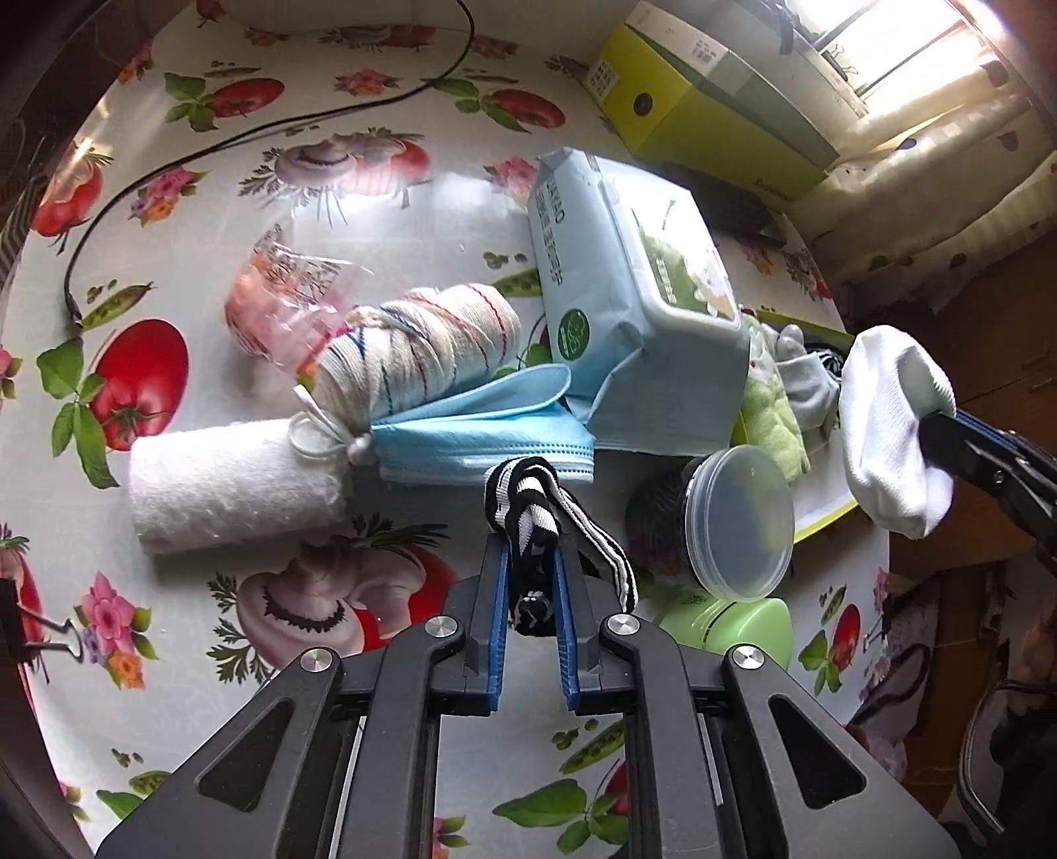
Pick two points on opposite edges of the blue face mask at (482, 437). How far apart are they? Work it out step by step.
Actual span ≈ 3.7 cm
Edge pixels: (481, 386), (483, 482)
Span in the image = √((483 - 481)² + (482 - 386)²) = 96 px
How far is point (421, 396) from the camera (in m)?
0.146
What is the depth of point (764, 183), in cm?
33.8
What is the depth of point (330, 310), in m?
0.142
